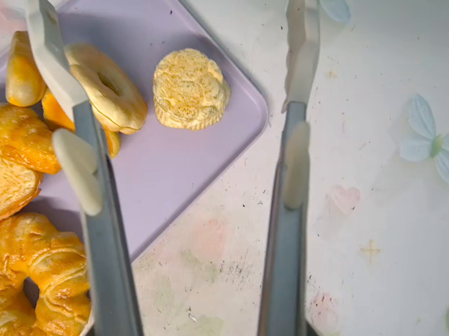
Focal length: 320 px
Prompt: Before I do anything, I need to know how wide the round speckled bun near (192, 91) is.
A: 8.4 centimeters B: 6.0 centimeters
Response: A

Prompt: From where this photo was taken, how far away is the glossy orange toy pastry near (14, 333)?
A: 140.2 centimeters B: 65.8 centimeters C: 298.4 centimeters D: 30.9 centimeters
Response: D

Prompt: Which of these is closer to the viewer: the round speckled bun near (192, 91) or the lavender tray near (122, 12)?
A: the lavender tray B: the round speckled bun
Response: B

